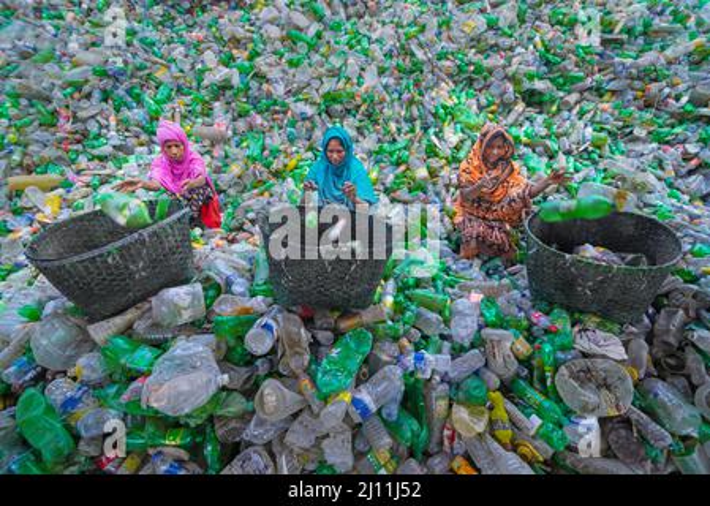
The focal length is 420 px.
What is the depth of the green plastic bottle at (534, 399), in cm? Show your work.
Edge pixels: (511, 380), (564, 424)
True size ≈ 31.5 cm
Size in the image = √((564 − 511)² + (424 − 380)²) = 69 px
Distance = focal length × true size ÷ size in the image = 420 × 31.5 ÷ 69 = 191.7 cm
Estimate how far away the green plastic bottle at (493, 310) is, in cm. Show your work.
Edge pixels: (485, 297), (498, 328)
True size ≈ 17.5 cm
Size in the image = √((498 − 485)² + (328 − 297)²) = 34 px
Distance = focal length × true size ÷ size in the image = 420 × 17.5 ÷ 34 = 216.2 cm
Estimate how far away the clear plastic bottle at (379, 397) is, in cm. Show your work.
Edge pixels: (350, 414), (403, 373)
True size ≈ 29.6 cm
Size in the image = √((403 − 350)² + (414 − 373)²) = 67 px
Distance = focal length × true size ÷ size in the image = 420 × 29.6 ÷ 67 = 185.6 cm
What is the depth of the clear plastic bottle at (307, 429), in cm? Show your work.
Edge pixels: (316, 415), (287, 445)
True size ≈ 17.9 cm
Size in the image = √((316 − 287)² + (445 − 415)²) = 42 px
Distance = focal length × true size ÷ size in the image = 420 × 17.9 ÷ 42 = 179.0 cm
